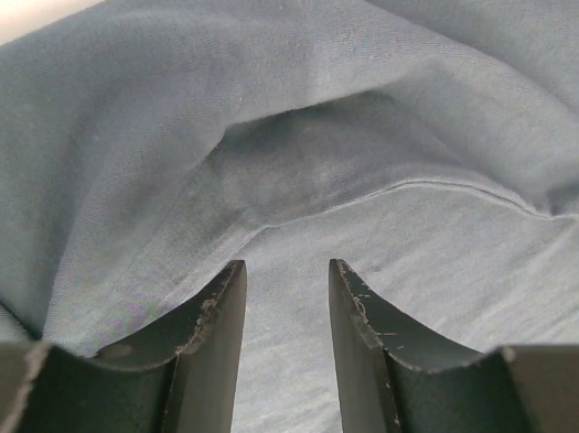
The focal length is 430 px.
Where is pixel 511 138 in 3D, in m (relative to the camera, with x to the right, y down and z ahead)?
(0.099, -0.035, 0.191)

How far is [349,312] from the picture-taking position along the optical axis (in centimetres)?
9.9

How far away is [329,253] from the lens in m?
0.19

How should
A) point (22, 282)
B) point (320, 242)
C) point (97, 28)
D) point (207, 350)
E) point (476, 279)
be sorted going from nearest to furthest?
point (207, 350) → point (97, 28) → point (22, 282) → point (320, 242) → point (476, 279)

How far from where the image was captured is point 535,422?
32 millimetres

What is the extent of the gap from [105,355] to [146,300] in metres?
0.10

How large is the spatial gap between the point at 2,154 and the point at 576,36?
0.721ft

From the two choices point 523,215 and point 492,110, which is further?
point 523,215

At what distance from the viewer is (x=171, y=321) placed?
0.302ft

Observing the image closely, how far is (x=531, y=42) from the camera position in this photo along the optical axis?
17.2 centimetres

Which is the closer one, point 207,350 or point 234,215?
point 207,350

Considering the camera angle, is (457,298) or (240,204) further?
(457,298)

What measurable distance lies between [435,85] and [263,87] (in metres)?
0.07

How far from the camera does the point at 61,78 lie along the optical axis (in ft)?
0.42

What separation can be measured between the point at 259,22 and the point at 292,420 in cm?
20.4

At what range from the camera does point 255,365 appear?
212 mm

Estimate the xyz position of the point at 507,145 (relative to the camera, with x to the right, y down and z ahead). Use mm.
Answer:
(98, -32, 193)

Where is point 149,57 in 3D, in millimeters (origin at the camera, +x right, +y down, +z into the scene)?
(-41, -47, 127)

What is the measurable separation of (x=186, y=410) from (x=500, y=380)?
4.9 centimetres

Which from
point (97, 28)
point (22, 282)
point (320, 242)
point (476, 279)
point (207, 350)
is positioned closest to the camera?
point (207, 350)

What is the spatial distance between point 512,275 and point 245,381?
0.15m

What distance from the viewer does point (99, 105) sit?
5.26 inches

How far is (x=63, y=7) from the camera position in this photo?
0.417 ft
